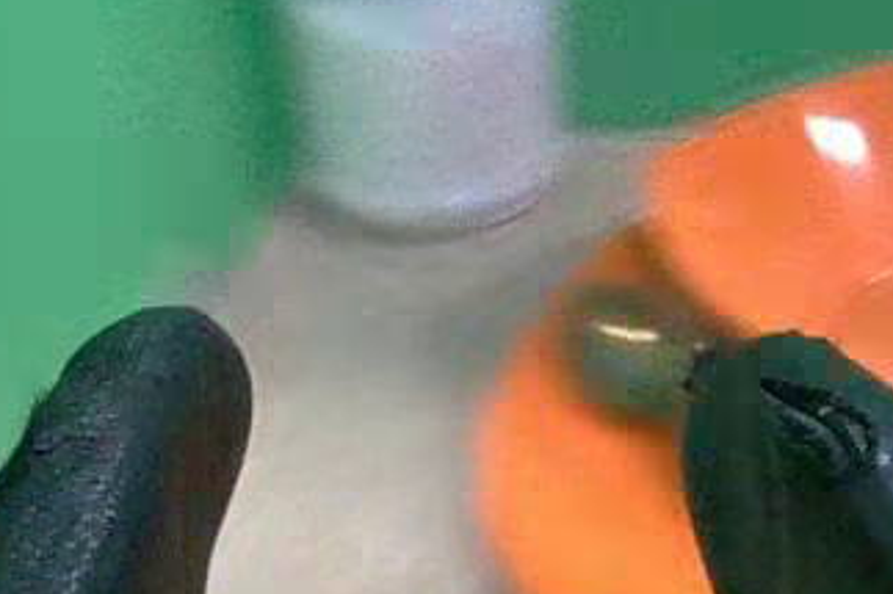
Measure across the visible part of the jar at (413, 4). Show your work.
True size ≈ 11.1 cm
Opposite edges: (280, 4), (562, 4)
Size in pixels = 562 - 280 = 282 px
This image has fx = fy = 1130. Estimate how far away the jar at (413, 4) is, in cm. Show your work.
Depth = focal length × true size / size in pixels = 1130 × 11.1 / 282 = 44.5 cm
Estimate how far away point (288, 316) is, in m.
0.411
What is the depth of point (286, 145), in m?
0.481
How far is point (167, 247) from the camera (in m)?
0.398
